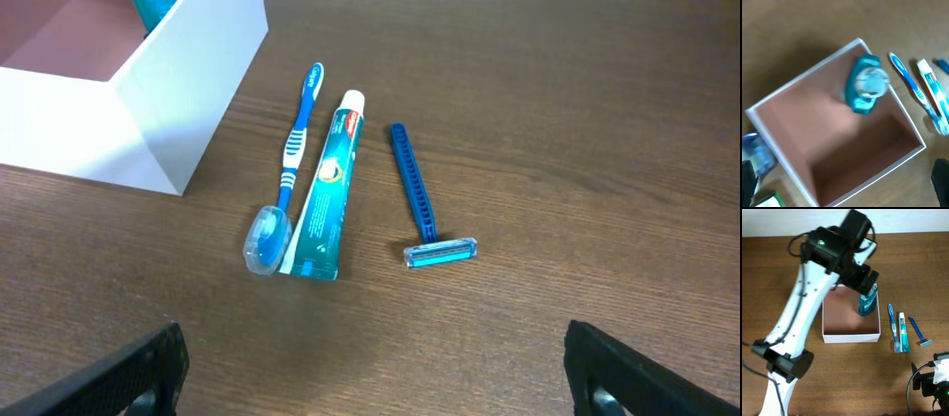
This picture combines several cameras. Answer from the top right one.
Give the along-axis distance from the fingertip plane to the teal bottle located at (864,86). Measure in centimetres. The teal bottle located at (864,86): 10.8 cm.
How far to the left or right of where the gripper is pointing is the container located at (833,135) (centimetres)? That's 2.5 cm left.
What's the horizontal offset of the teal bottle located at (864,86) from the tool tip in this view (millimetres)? Roughly 19 mm right.
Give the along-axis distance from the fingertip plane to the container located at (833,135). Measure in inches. Around 9.0 in to go.
